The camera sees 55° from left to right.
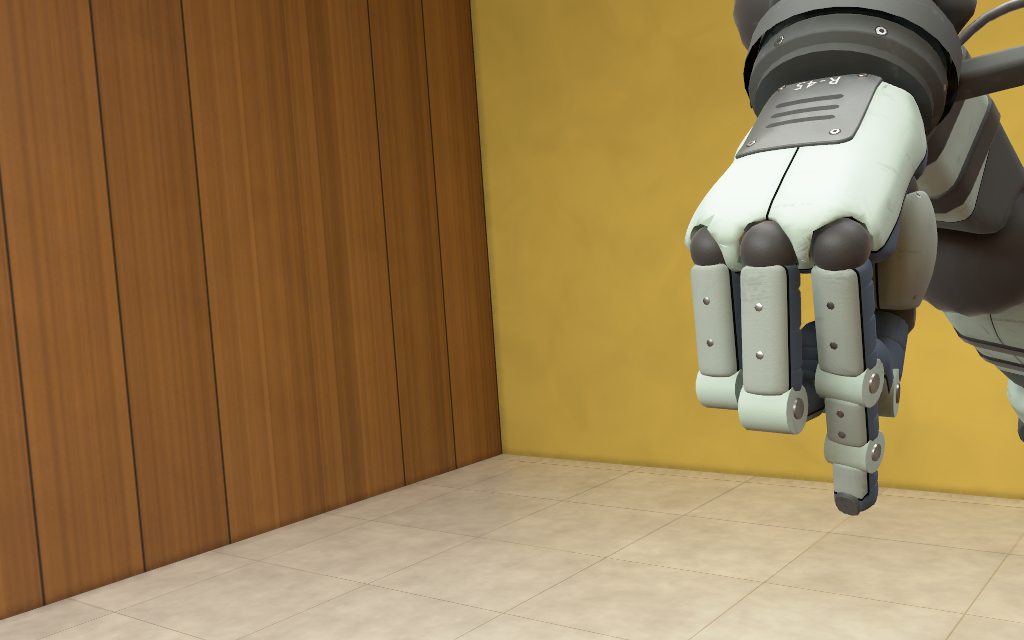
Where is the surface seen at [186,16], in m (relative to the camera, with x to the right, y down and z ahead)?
(-1.297, -1.209, 3.908)

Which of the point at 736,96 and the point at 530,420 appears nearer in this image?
the point at 736,96

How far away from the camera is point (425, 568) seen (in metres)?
3.543

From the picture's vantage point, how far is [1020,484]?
3883 millimetres

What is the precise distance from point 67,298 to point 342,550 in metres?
1.387

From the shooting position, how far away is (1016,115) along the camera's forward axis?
3.767 m

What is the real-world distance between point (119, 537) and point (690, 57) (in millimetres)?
3195

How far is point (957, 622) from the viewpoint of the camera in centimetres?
273.6

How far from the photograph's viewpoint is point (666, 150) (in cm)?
468.5

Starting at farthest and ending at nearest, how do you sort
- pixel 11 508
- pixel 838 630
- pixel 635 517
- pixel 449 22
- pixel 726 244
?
pixel 449 22, pixel 635 517, pixel 11 508, pixel 838 630, pixel 726 244

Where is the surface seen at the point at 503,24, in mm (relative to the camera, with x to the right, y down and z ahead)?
(-45, -1565, 5194)

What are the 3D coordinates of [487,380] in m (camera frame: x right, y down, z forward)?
(-0.134, 0.332, 5.384)

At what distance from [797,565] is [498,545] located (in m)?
1.113

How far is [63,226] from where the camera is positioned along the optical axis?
11.470ft

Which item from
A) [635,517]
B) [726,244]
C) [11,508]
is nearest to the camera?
[726,244]

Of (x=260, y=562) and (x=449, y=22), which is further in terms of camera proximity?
(x=449, y=22)

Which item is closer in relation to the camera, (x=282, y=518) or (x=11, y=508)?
(x=11, y=508)

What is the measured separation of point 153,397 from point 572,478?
200.9cm

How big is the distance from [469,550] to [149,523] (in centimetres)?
122.8

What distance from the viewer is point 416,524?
4.141 m

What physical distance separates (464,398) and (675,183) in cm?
158.6

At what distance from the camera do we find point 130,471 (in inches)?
145.22

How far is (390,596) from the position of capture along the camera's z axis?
3.272 m
